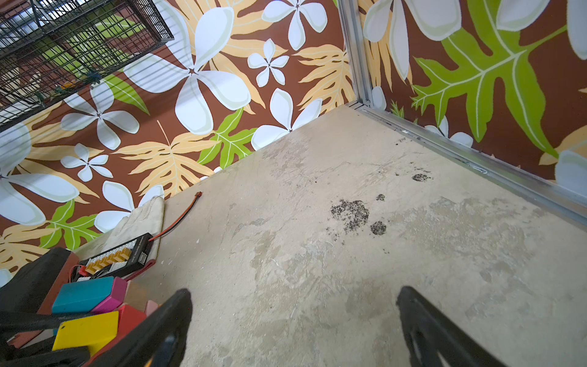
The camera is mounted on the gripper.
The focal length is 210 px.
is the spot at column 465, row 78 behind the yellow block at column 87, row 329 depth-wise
yes

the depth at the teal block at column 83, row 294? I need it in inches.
8.4 in

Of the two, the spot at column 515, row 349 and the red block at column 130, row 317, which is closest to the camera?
the spot at column 515, row 349

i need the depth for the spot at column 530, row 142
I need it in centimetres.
25.9 cm

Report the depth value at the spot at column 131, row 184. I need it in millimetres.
562 mm

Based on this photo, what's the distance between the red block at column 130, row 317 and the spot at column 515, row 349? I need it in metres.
0.341 m

